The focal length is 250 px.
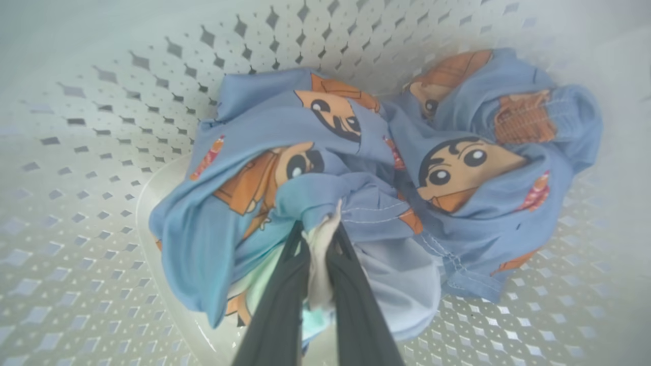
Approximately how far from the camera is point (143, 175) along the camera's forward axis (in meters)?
0.137

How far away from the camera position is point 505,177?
0.110 metres

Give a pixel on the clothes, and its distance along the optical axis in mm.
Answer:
(458, 173), 121 mm

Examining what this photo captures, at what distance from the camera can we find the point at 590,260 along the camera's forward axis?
141mm

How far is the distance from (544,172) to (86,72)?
17.9cm

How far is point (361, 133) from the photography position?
13.2cm

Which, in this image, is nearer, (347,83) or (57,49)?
(57,49)

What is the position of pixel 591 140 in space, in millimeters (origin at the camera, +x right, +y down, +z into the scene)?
(126, -27, 112)

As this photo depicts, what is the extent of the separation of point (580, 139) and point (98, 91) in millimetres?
200

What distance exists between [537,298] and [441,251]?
87mm

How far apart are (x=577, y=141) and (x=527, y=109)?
0.089 feet

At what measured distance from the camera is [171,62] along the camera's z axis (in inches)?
3.47

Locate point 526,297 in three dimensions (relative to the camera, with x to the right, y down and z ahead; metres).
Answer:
(0.144, 0.072, 0.175)

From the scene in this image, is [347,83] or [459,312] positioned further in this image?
[459,312]

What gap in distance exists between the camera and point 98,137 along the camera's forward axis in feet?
0.332

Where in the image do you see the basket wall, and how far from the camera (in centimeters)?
(101, 153), 10.8 centimeters

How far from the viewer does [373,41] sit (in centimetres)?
12.1

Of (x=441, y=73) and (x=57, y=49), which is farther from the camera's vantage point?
(x=441, y=73)

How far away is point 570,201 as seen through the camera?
0.492 feet
